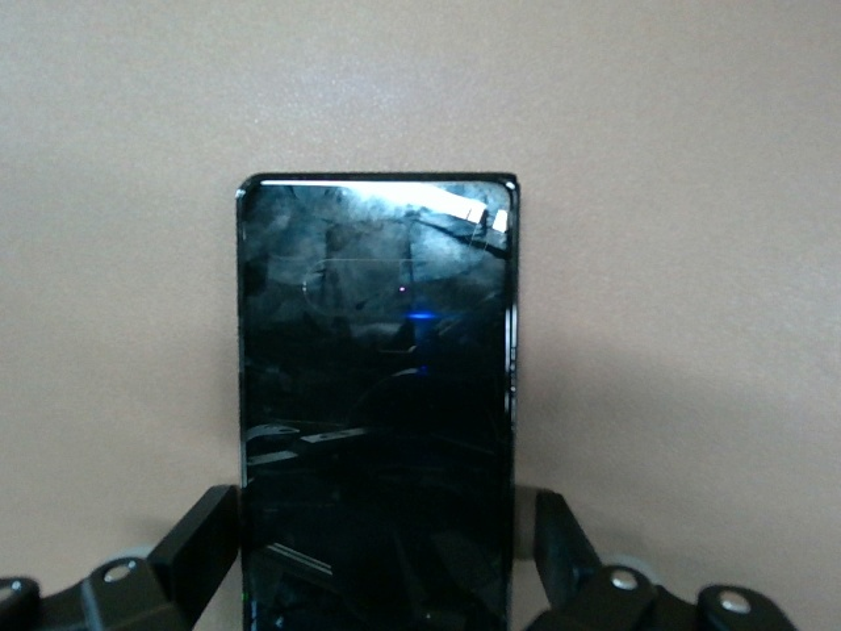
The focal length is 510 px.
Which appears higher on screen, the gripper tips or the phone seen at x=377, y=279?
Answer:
The phone seen at x=377, y=279
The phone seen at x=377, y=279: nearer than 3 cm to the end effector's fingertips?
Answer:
No
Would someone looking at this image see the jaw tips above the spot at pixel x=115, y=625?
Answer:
Yes
